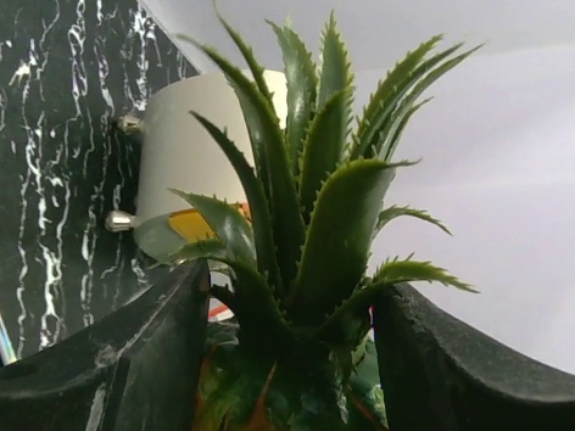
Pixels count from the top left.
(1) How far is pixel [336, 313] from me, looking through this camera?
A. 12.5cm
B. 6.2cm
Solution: A
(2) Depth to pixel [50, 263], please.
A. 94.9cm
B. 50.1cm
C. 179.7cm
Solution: B
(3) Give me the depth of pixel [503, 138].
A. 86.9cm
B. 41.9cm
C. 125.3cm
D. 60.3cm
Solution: A
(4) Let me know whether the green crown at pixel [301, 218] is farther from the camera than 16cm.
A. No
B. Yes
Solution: A
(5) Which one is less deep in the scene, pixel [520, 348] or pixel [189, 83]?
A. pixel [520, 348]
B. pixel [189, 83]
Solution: B
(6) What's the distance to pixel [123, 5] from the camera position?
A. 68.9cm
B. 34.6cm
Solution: A
